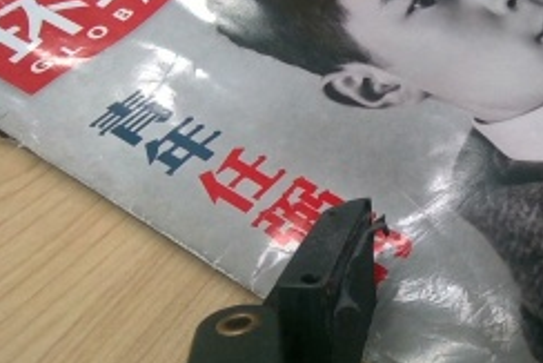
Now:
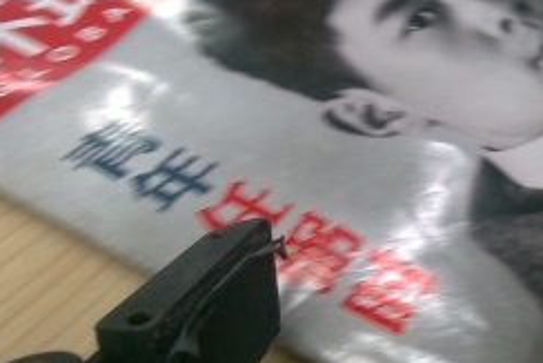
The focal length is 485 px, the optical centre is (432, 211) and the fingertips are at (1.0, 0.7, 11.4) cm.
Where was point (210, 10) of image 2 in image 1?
out of view
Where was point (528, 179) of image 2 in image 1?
[517, 151]
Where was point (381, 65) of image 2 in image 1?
[383, 41]
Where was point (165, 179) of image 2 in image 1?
[174, 145]
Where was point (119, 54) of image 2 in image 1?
[146, 33]
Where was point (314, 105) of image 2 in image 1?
[316, 79]
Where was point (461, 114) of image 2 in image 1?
[457, 88]
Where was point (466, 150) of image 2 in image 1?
[457, 122]
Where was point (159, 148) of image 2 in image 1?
[171, 117]
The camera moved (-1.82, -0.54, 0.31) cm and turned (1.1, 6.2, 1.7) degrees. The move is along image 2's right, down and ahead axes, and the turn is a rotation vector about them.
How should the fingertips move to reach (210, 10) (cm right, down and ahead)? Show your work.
Same point in image 1: out of view, so can't triangulate
Estimated depth ≈ 15.6 cm
Right of the camera = (x − centre x) × depth / focal length = (210 − 432) × 15.6 / 485 = -7.1 cm
Down from the camera = (y − centre y) × depth / focal length = (10 − 211) × 15.6 / 485 = -6.5 cm
Offset = (right, down, depth) − fingertips = (-7.1, -6.5, 15.6) − (1.0, 0.7, 11.4) = (-8.1, -7.2, 4.2) cm
Between the fingers? no
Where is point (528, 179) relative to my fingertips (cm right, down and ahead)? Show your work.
Same point in image 1: (517, 151)
Lens distortion: small
Corrected for the turn = (517, 151) rotated by (-1.1, -6.2, -1.7) degrees = (462, 159)
Parallax in x = 462 − 528 = -66 px
Pixels from centre = 462 − 432 = 30 px
Depth = (focal length × move right − pixels from centre × move ahead) / parallax = (485 × (-1.82) − 30 × 0.31) / (-66) = (-882.7 − 9.3) / (-66) = -892 / (-66) = 13.5 cm
Right of the camera = (x − centre x) × depth / focal length = (528 − 432) × 13.5 / 485 = 2.7 cm
Down from the camera = (y − centre y) × depth / focal length = (179 − 211) × 13.5 / 485 = -0.9 cm
Offset = (right, down, depth) − fingertips = (2.7, -0.9, 13.5) − (1.0, 0.7, 11.4) = (1.7, -1.6, 2.1) cm
Between the fingers? no
